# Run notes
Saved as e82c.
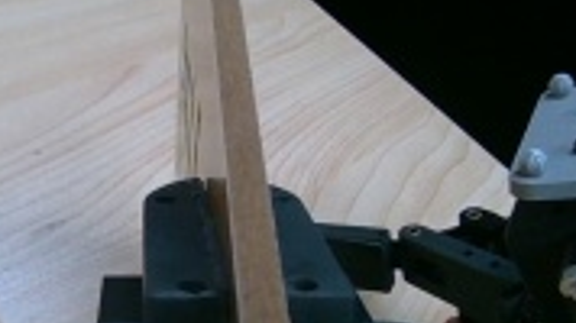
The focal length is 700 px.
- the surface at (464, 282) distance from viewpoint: 233 millimeters
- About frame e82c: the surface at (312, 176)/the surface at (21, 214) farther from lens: The surface at (312, 176)
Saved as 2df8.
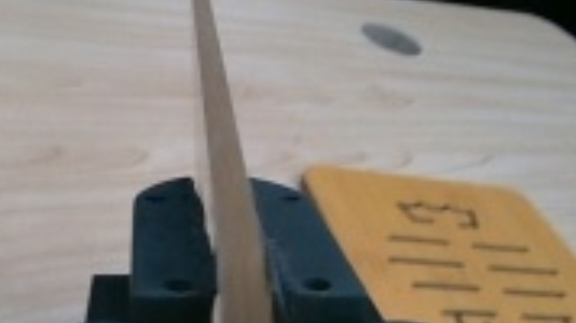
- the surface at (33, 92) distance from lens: 341 millimeters
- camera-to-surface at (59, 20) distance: 410 millimeters
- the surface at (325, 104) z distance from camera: 444 millimeters
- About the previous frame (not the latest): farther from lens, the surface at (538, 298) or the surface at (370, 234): The surface at (370, 234)
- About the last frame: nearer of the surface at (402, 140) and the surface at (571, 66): The surface at (402, 140)
